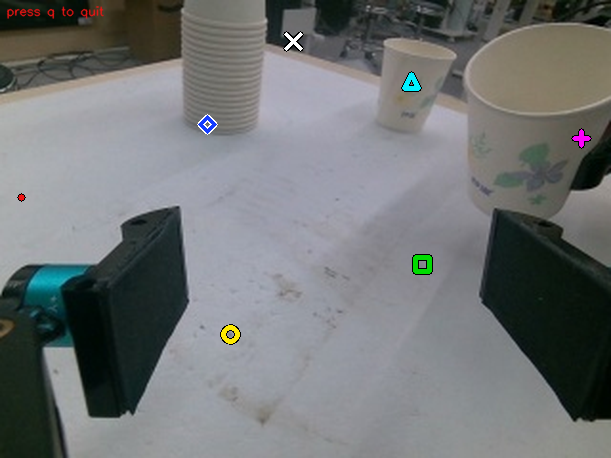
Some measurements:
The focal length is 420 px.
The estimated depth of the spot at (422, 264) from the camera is 0.267 metres.
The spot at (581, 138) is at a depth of 0.187 metres.
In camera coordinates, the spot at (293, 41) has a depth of 2.785 metres.
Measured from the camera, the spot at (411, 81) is 0.407 metres away.
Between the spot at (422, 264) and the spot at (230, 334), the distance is 0.133 metres.
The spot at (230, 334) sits 0.201 metres from the camera.
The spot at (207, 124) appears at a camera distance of 0.374 metres.
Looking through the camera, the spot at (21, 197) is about 0.263 metres away.
